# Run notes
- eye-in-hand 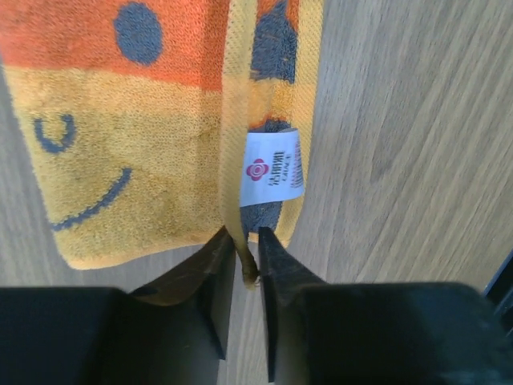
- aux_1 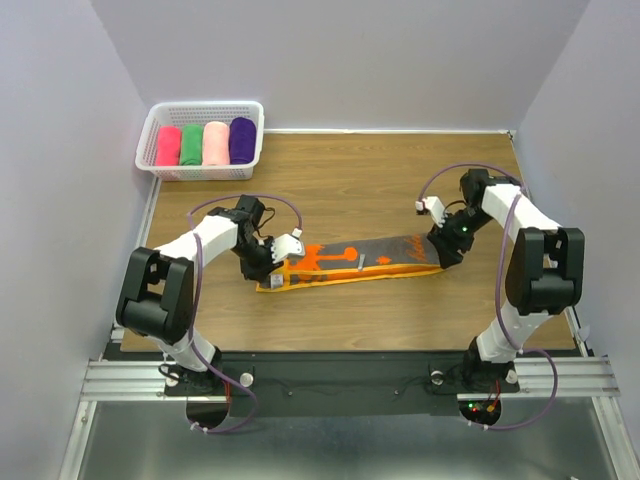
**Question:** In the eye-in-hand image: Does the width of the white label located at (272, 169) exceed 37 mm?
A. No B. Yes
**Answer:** A

